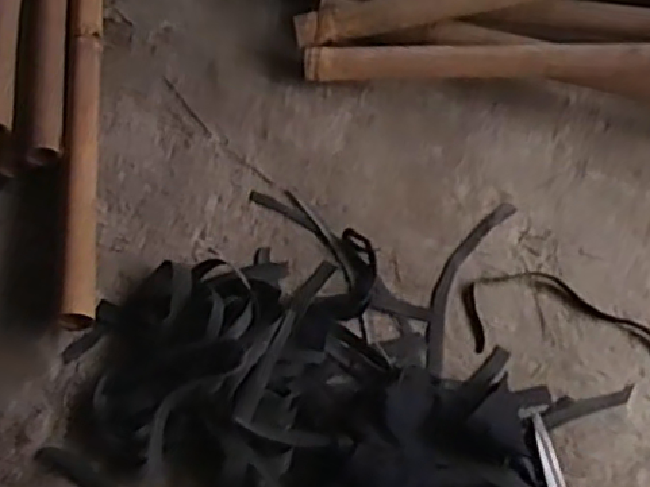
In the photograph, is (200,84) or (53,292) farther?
(200,84)

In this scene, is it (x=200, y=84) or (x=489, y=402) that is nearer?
(x=489, y=402)

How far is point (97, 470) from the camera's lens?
677mm

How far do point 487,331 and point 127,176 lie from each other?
1.332 ft

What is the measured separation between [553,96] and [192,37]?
43.3cm

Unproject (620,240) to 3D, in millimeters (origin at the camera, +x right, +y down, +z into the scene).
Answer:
(308, -2, 854)

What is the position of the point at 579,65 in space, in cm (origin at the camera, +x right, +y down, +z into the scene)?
(26.4, -18.8, 85.7)

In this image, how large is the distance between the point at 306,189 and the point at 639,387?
383mm

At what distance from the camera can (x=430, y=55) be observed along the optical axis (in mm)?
859

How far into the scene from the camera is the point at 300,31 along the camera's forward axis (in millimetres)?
879

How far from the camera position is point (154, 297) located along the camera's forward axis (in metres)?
0.737

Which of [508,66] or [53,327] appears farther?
[508,66]

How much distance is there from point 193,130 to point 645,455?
55.8cm

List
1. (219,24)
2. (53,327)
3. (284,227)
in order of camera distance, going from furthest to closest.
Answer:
(219,24) > (284,227) > (53,327)

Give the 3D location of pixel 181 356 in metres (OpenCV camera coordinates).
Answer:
(-0.131, 0.103, 0.689)

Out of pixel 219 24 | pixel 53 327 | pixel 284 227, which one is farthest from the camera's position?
pixel 219 24

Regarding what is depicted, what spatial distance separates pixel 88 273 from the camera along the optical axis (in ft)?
2.344

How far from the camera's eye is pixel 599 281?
2.712ft

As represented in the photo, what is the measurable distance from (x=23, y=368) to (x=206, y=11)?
488 mm

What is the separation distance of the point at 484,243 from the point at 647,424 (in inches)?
9.04

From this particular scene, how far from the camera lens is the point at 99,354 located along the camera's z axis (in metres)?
0.719

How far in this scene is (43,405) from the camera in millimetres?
693

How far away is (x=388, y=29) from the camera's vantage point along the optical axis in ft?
2.872
